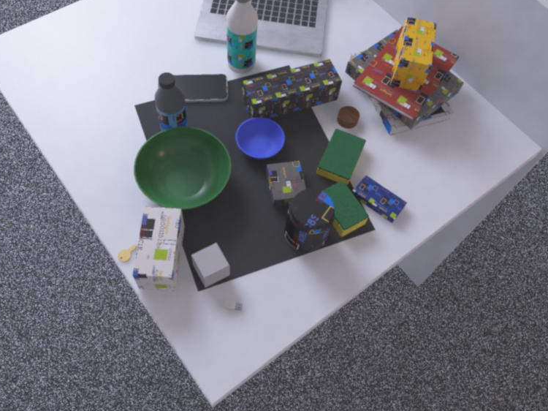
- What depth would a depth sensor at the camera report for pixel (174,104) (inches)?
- approx. 40.3 in
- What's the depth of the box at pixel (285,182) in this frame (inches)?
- approx. 42.3 in
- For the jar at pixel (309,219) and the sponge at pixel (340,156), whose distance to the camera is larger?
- the sponge
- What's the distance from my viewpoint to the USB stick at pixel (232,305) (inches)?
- approx. 38.1 in
